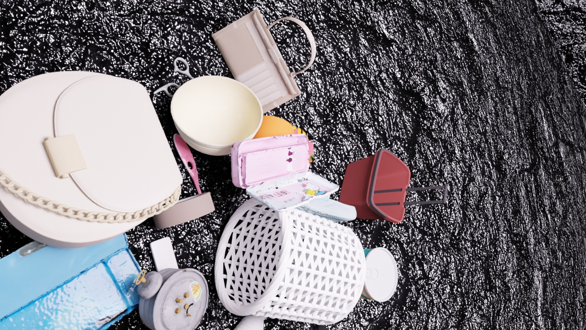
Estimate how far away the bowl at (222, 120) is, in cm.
72.2
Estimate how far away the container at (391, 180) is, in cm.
92.1
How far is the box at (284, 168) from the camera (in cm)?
69.9
